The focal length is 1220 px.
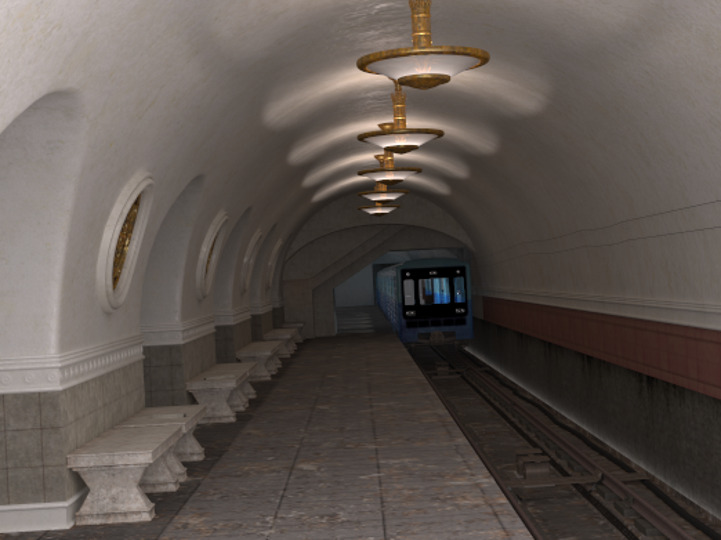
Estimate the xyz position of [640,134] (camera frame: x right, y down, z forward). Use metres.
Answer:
(2.76, -1.34, 11.99)

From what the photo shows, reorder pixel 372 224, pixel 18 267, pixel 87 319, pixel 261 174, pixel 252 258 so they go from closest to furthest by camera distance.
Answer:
1. pixel 18 267
2. pixel 87 319
3. pixel 261 174
4. pixel 252 258
5. pixel 372 224

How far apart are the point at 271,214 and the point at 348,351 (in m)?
5.62

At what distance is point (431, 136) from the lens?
45.6 feet

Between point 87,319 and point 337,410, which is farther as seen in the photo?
point 337,410

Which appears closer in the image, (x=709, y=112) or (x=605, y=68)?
(x=709, y=112)

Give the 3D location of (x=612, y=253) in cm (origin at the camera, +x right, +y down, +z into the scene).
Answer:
(333, -22, 1603)

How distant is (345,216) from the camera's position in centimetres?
3331

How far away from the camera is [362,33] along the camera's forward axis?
11630 millimetres

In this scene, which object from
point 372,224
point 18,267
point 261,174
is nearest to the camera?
point 18,267

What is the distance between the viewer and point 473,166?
2205 centimetres

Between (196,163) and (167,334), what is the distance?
295 cm

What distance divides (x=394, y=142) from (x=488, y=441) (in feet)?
25.4

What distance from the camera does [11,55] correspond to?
6043 mm

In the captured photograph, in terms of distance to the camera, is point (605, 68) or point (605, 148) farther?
point (605, 148)

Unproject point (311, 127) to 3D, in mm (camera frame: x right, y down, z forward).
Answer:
(-670, -1957, 16890)

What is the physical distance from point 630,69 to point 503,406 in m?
14.1

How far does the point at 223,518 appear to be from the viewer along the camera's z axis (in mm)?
8740

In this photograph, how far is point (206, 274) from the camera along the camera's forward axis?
54.6 ft

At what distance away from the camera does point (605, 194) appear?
1501 centimetres

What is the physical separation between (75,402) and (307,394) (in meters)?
8.84

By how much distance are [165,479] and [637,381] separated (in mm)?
7709

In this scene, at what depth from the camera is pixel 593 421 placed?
1898cm
